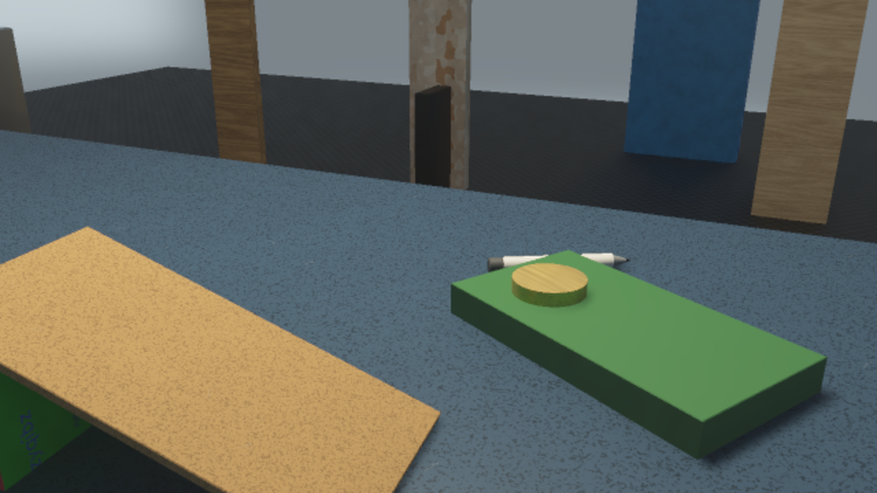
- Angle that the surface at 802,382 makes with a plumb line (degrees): 0
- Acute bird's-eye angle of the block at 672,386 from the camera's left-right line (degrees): 54
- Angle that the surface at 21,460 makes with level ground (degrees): 90
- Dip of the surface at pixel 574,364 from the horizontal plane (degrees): 90
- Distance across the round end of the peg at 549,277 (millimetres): 48
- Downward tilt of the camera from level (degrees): 21
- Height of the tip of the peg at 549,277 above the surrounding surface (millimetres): 10
